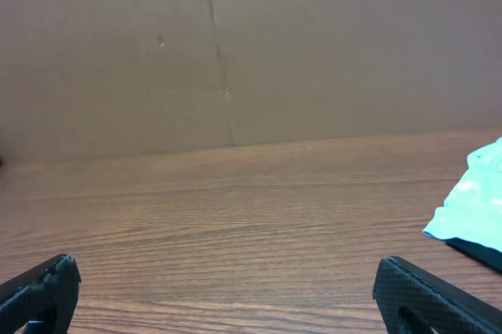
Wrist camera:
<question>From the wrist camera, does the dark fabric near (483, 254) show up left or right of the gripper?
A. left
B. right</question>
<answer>B</answer>
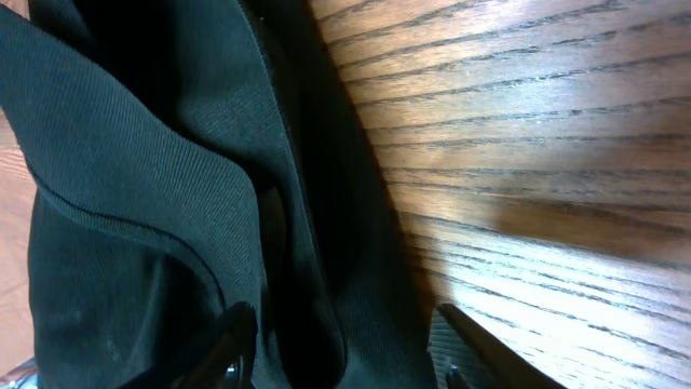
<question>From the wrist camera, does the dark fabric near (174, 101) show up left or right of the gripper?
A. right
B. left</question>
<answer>B</answer>
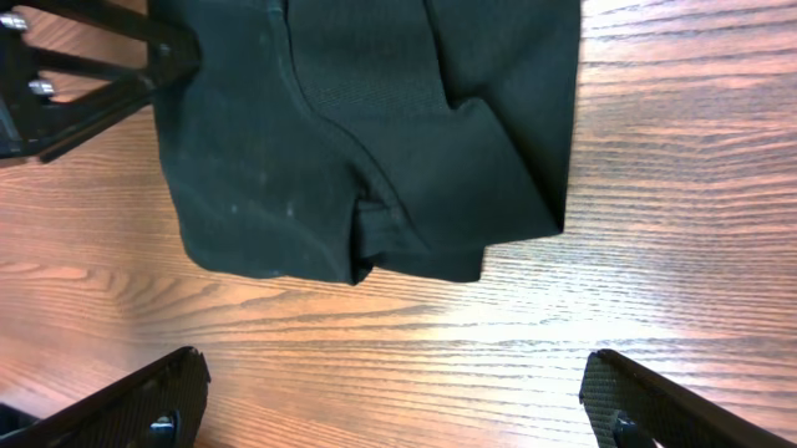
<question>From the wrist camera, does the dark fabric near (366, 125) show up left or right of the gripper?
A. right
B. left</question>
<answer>B</answer>
